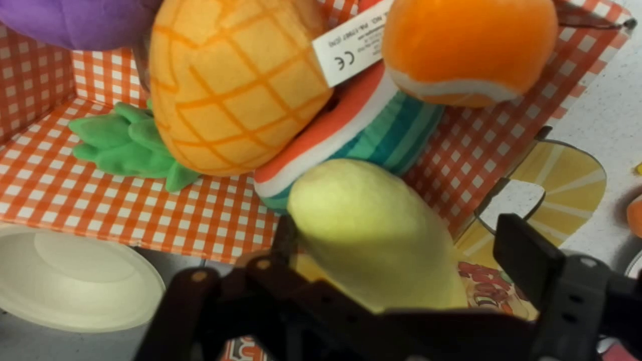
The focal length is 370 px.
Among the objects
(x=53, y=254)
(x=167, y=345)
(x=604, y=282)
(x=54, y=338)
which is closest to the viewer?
(x=167, y=345)

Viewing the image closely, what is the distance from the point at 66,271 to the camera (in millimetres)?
356

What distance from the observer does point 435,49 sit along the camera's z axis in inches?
4.09

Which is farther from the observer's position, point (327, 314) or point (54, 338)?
point (54, 338)

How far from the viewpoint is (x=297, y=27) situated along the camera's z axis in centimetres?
14.1

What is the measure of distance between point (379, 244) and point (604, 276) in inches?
2.67

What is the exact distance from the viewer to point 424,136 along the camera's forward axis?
15.6 cm

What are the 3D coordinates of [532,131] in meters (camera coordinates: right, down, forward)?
(0.093, -0.022, 0.163)

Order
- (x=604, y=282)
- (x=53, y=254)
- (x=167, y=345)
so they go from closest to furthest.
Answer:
(x=167, y=345) < (x=604, y=282) < (x=53, y=254)

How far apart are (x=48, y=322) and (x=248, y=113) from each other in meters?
0.344

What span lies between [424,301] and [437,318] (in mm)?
60

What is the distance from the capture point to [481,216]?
7.61 inches

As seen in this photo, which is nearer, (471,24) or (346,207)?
(471,24)

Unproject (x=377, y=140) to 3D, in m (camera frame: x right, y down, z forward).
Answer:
(0.022, -0.016, 0.147)

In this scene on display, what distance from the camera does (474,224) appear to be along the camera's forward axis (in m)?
0.192

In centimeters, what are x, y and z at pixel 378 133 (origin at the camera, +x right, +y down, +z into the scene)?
(2.3, -1.9, 14.6)

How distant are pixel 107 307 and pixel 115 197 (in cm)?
22.2

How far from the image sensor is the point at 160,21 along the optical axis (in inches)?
5.69

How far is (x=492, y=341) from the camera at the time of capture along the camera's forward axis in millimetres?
86

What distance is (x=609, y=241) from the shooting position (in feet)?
1.171

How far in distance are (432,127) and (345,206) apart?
0.054 meters

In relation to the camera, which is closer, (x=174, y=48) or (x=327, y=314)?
(x=327, y=314)

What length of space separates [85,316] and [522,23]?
0.424 meters
